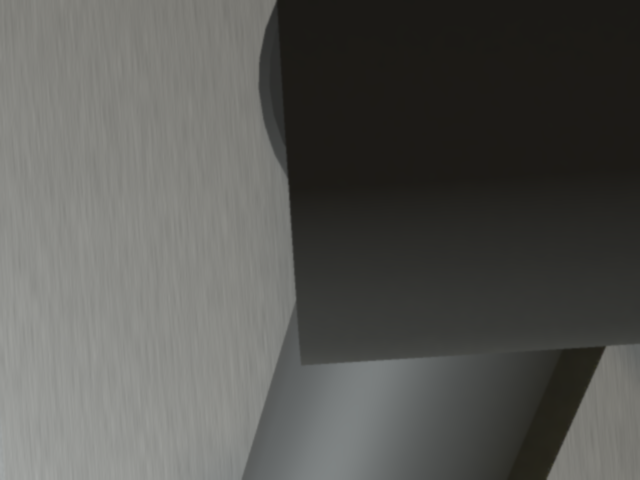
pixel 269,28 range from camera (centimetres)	91
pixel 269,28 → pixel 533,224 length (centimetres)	40
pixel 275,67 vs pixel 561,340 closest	pixel 561,340
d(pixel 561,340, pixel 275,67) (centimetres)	37
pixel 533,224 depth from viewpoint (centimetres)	52
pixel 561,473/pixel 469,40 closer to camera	pixel 469,40
